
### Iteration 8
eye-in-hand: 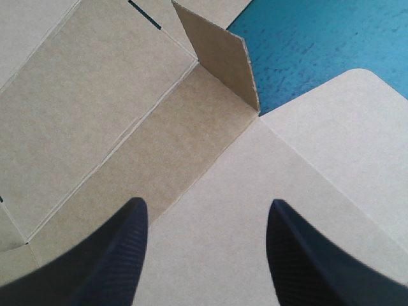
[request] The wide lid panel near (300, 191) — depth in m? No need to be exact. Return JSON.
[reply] {"value_m": 0.29}
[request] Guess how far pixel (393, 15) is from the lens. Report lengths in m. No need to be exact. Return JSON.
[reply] {"value_m": 0.30}
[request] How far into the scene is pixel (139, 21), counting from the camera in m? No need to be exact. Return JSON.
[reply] {"value_m": 0.37}

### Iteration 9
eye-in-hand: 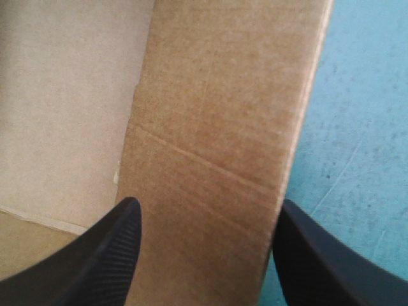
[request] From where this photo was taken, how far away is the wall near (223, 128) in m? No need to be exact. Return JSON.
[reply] {"value_m": 0.13}
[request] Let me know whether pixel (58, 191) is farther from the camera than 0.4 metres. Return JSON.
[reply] {"value": false}
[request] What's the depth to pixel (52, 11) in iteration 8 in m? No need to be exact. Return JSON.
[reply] {"value_m": 0.40}
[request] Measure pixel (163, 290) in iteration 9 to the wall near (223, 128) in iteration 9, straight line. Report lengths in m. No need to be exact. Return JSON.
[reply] {"value_m": 0.09}
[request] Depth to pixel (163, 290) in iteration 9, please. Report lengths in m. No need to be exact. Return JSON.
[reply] {"value_m": 0.16}
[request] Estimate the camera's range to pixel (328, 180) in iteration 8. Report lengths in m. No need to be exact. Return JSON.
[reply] {"value_m": 0.29}
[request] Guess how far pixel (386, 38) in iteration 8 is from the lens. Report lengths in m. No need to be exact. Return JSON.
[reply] {"value_m": 0.30}
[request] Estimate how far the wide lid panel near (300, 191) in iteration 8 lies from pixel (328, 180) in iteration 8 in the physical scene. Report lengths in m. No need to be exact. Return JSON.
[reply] {"value_m": 0.03}
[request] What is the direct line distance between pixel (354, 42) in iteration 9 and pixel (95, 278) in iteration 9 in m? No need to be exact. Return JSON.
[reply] {"value_m": 0.20}
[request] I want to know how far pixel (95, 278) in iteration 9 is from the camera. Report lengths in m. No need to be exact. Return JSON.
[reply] {"value_m": 0.08}
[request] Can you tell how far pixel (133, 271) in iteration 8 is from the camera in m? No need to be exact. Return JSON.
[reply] {"value_m": 0.10}
